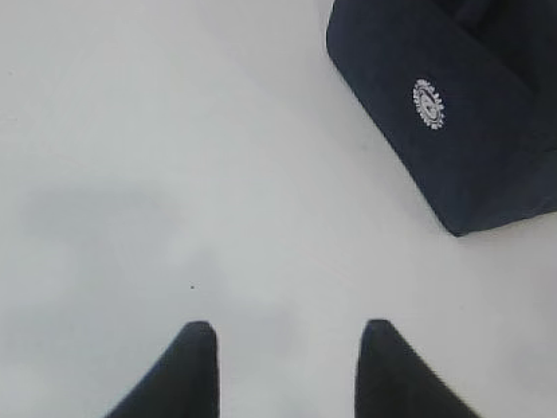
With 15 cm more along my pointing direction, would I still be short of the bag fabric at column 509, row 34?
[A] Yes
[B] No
[A] Yes

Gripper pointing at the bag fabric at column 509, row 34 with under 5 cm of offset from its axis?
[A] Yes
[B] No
[B] No

